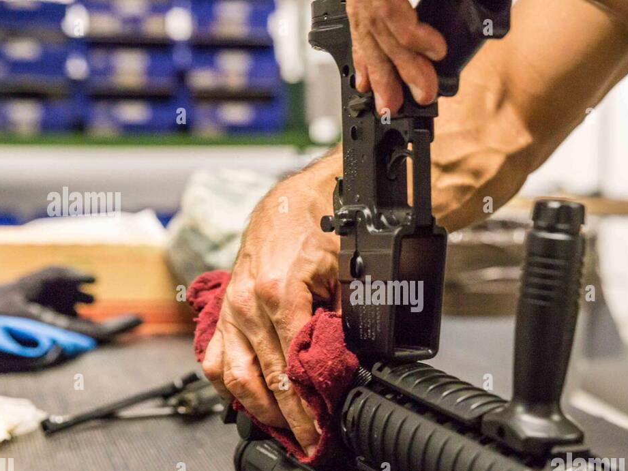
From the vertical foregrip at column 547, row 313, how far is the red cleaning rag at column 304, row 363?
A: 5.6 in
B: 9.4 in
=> B
